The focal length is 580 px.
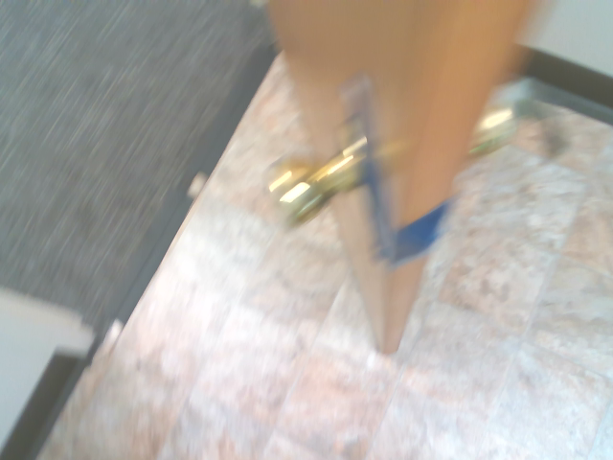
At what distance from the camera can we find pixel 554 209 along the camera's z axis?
1.320 meters

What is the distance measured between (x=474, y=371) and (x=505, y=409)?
93 mm

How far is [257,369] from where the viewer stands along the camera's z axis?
126.5 centimetres

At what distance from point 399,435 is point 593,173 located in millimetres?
733

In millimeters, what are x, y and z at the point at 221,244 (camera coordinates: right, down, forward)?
(-202, 48, 1359)

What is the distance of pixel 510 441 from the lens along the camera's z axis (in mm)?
1172

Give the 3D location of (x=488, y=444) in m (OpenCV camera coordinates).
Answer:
(0.363, 0.440, 1.174)

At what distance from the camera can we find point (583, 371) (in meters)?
1.204

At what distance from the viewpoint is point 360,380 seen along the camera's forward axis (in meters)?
1.236

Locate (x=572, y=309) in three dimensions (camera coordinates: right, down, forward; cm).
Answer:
(56.2, 18.0, 124.5)

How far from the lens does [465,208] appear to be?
4.394 feet

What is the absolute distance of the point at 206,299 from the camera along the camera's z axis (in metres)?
1.324

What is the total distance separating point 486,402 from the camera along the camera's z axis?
3.933 ft

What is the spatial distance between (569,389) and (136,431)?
908mm

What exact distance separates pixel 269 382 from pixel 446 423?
37.6 cm

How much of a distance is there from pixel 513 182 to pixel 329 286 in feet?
1.602

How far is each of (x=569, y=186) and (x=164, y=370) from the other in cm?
100.1

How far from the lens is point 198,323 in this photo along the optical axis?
4.299 feet
